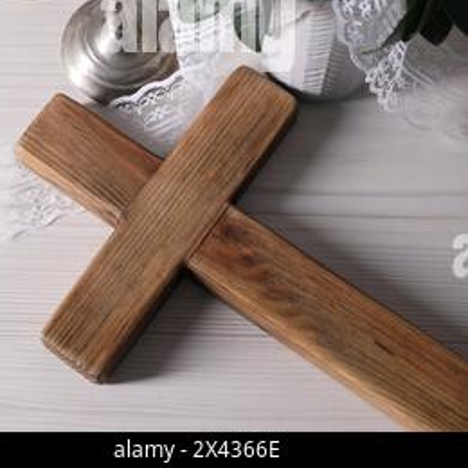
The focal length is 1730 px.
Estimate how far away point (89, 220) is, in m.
0.862
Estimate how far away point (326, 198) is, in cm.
86.1
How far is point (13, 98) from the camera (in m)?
0.887
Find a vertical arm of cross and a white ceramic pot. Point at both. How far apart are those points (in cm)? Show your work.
Vertical arm of cross: pixel (170, 222), depth ≈ 83.4 cm
White ceramic pot: pixel (310, 53), depth ≈ 83.3 cm
Difference in the image plane ≈ 10.6 cm
Depth difference = 83.4 - 83.3 = 0.1 cm
Straight-line distance = √(difference in the image plane² + depth difference²) = √(10.6² + 0.1²) = 10.6 cm
